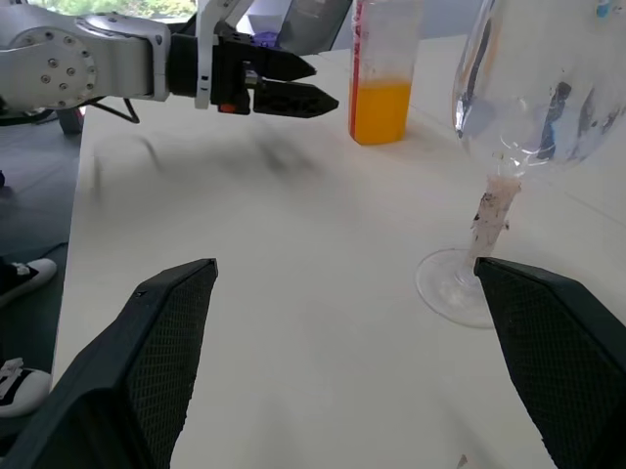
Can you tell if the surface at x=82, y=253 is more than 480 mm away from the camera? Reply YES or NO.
NO
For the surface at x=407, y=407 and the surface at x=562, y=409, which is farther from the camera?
The surface at x=407, y=407 is the more distant one.
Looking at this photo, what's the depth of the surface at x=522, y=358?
Roughly 82 mm.
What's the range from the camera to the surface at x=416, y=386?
Roughly 189 mm from the viewpoint.
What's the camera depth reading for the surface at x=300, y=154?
Maybe 390 mm.
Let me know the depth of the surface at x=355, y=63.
Roughly 352 mm from the viewpoint.
